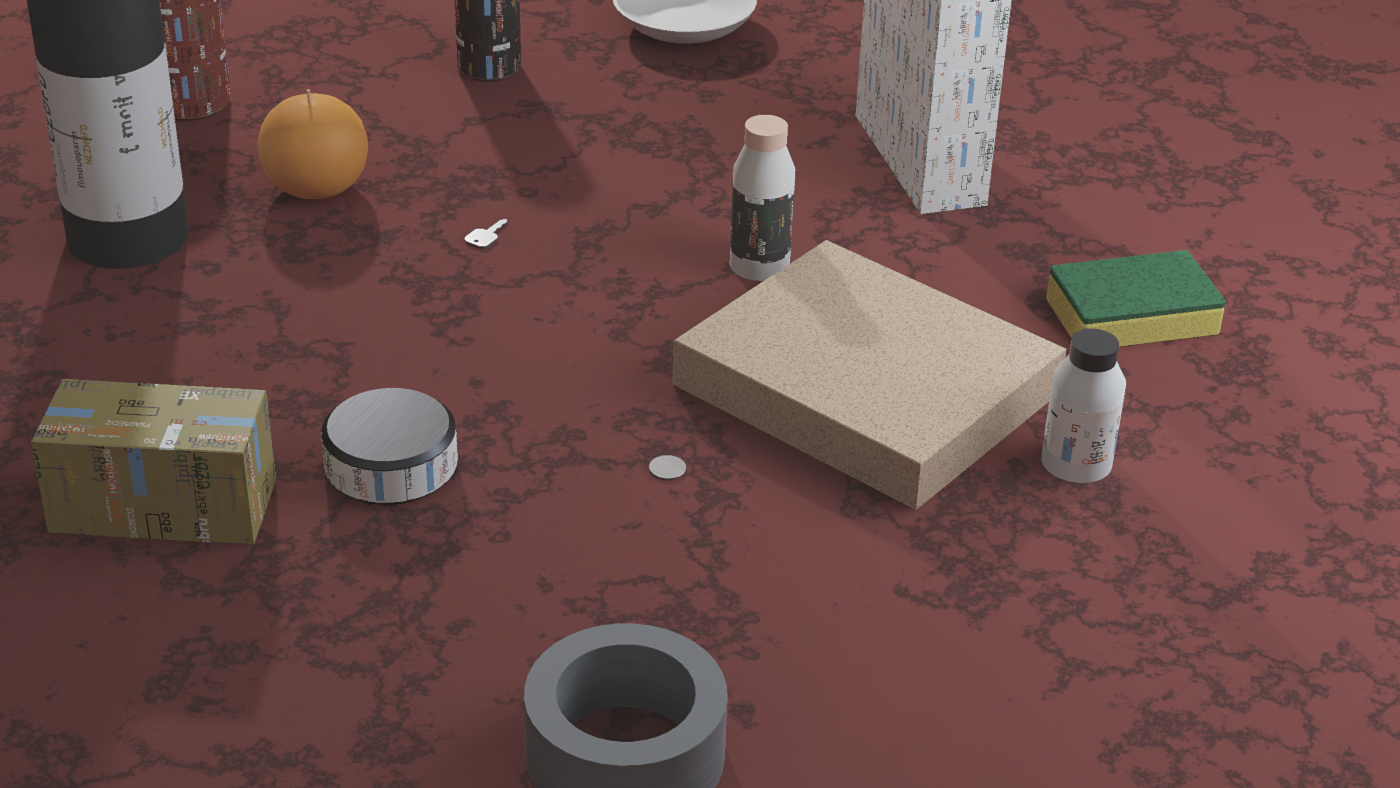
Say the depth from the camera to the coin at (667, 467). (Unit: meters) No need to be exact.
roughly 1.5 m
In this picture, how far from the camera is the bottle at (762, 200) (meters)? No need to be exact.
roughly 1.6 m
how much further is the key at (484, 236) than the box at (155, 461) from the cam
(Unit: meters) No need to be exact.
roughly 0.3 m
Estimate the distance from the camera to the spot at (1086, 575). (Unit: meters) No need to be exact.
roughly 1.4 m
